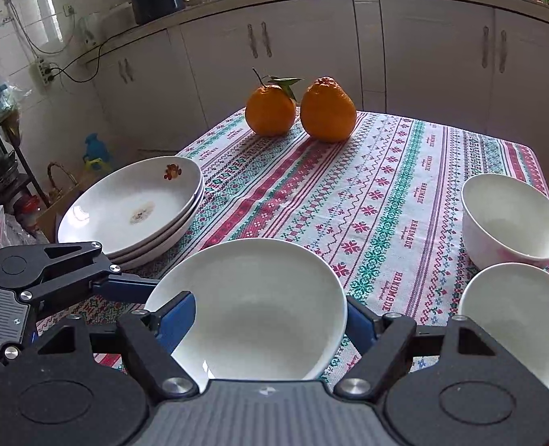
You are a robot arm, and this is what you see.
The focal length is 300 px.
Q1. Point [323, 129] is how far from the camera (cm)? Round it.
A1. Roughly 40 cm from the viewpoint.

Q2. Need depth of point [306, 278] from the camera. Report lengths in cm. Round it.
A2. Approximately 15 cm.

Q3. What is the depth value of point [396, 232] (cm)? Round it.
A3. Its depth is about 27 cm.

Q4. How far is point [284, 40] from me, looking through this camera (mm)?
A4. 953 mm, roughly.

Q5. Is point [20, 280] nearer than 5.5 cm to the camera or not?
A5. No.

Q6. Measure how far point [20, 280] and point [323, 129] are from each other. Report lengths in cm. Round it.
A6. Estimated: 38 cm.

